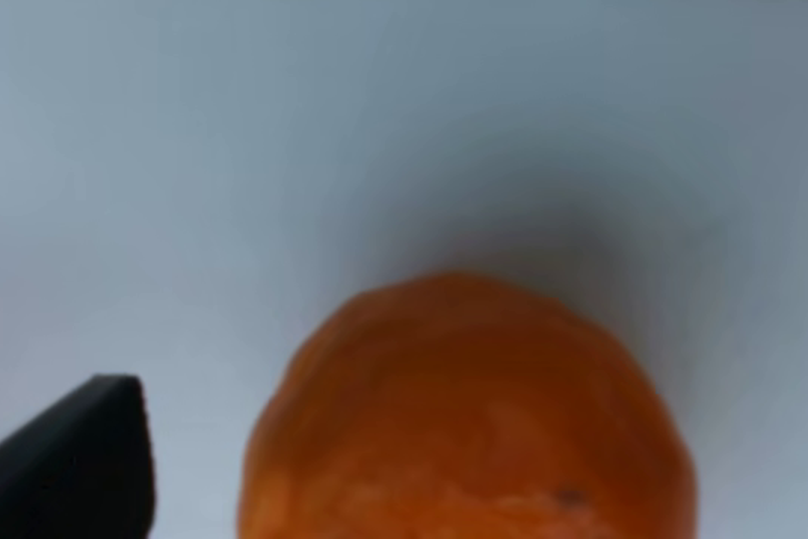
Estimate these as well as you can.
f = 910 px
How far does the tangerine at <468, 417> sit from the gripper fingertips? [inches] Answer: about 0.4 in
